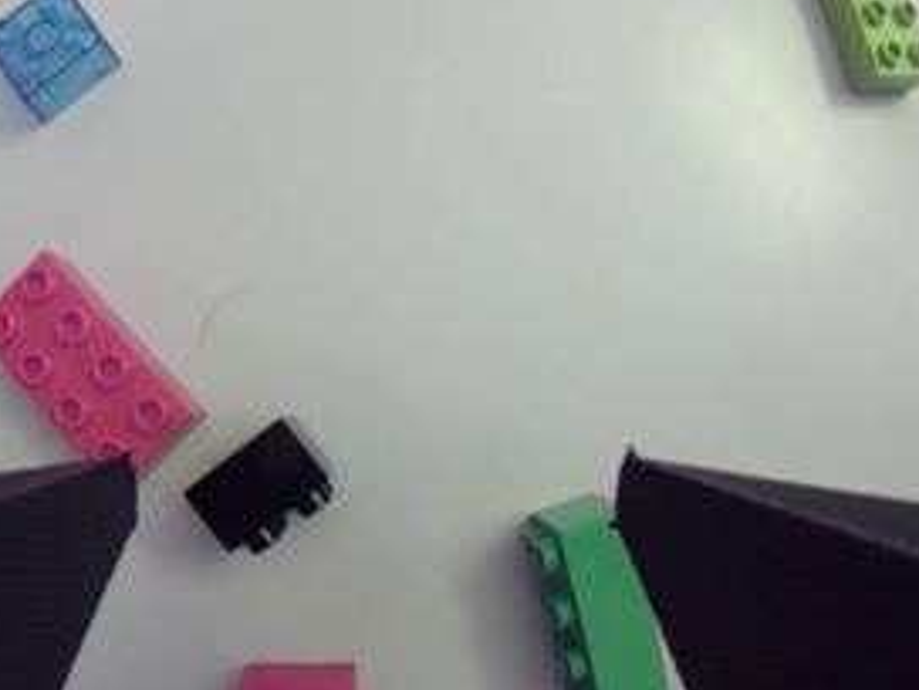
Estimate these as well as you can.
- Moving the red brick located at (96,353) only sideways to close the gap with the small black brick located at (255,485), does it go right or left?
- Right.
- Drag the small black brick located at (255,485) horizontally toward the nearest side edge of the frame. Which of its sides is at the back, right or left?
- Right.
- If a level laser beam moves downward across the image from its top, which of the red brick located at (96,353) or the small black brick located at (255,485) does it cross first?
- The red brick.
